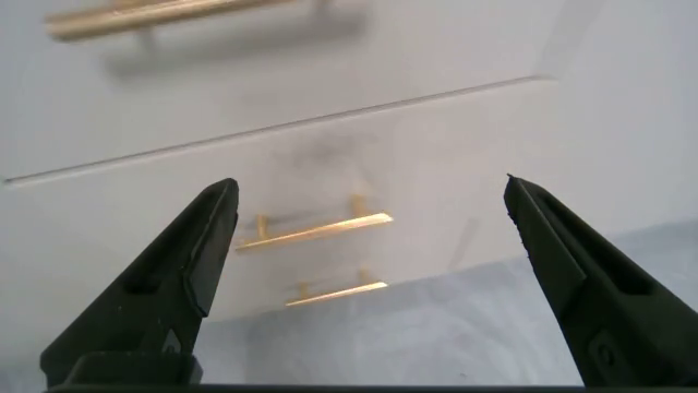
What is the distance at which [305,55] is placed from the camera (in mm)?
207

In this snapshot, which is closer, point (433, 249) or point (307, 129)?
point (307, 129)

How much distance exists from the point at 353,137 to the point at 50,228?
0.254 m

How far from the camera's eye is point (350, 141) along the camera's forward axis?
28.1 centimetres

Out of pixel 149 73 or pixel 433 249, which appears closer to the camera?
pixel 149 73

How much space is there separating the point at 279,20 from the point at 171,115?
0.302 ft

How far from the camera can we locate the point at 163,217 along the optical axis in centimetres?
30.7

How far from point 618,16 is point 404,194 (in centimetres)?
21.8

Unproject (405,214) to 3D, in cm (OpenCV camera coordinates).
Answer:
(6.8, 1.9, 41.1)

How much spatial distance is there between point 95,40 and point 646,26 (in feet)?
1.140

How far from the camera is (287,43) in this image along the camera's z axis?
198mm

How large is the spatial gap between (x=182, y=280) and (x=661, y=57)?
37.6 centimetres

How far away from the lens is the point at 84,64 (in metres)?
0.182

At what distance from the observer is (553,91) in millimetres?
288

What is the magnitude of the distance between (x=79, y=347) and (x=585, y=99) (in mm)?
371

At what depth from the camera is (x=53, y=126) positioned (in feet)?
0.682

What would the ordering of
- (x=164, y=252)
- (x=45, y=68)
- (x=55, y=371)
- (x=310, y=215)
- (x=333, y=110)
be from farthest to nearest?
(x=310, y=215), (x=333, y=110), (x=45, y=68), (x=164, y=252), (x=55, y=371)

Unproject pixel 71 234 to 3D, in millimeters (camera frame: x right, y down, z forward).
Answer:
(-232, 30, 297)

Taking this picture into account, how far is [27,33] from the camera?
0.536ft

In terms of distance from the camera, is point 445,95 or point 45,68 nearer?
point 45,68

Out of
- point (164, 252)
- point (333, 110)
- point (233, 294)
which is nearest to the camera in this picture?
point (164, 252)

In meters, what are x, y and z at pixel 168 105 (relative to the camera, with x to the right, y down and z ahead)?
(-0.108, -0.056, 0.214)

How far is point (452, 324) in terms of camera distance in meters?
0.692
